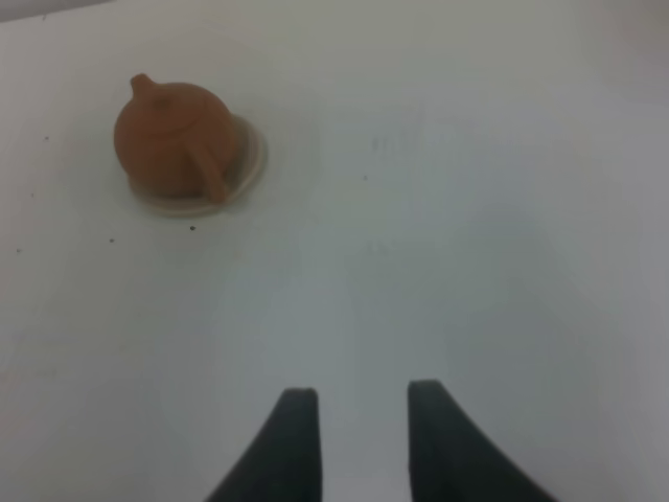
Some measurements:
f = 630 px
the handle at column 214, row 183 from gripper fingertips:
35.5 cm
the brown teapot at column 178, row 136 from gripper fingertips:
35.5 cm
